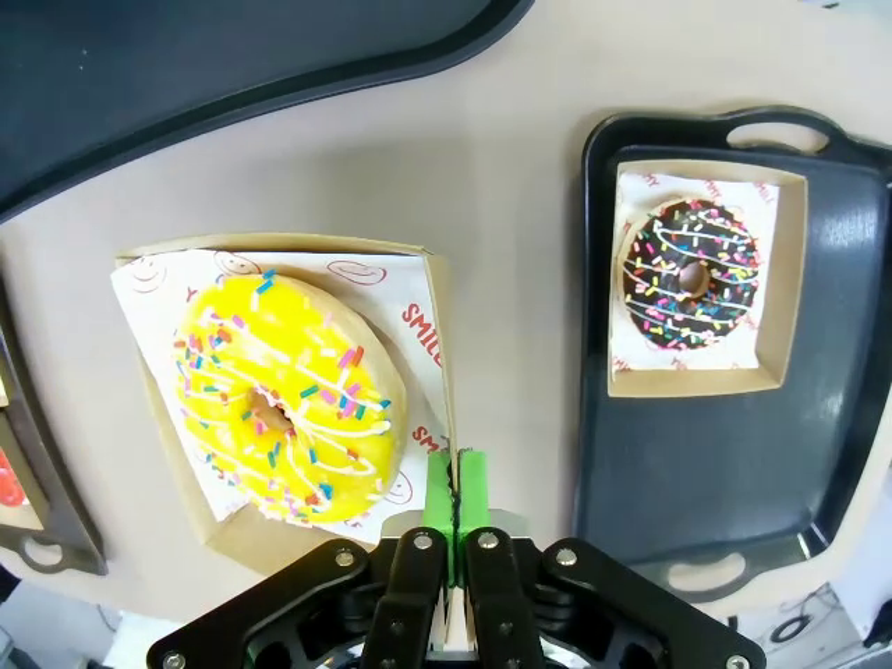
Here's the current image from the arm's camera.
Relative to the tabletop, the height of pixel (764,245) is 22 mm.
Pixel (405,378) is 179 mm above the tabletop.
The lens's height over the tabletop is 314 mm.
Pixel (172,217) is 0 mm above the tabletop.
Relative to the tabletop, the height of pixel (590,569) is 247 mm.
